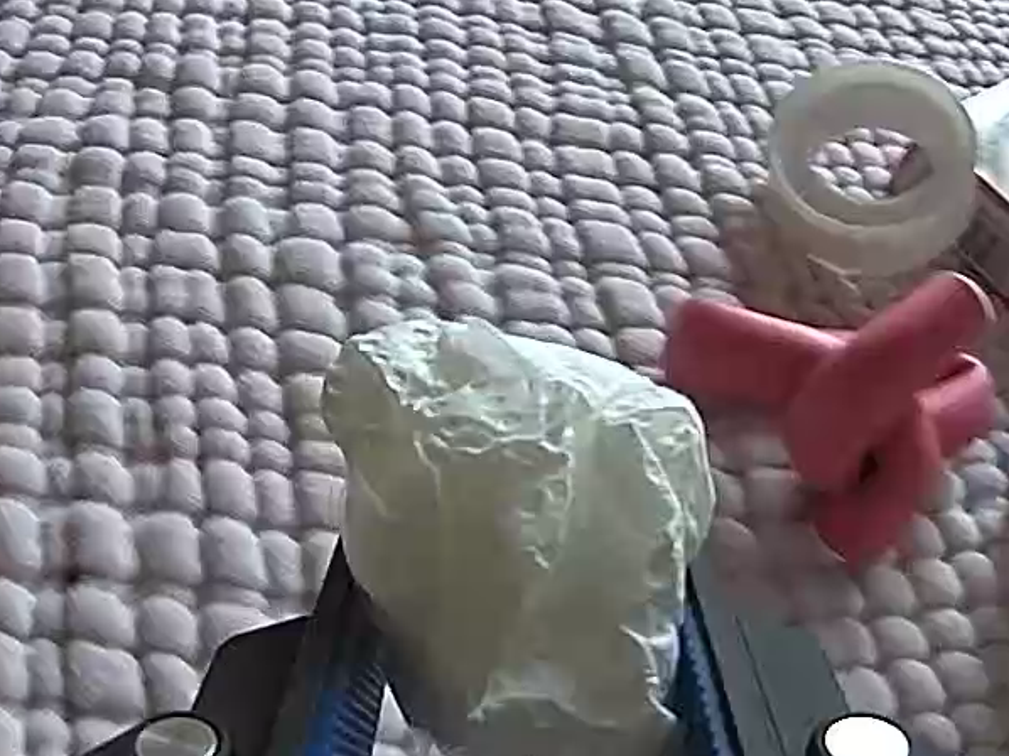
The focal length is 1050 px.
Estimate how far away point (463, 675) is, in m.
0.09
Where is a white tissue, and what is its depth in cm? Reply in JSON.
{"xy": [525, 496], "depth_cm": 9.7}
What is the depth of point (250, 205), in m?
0.22
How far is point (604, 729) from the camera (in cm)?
9.3
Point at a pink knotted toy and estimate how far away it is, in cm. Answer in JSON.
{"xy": [873, 404], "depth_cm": 16.3}
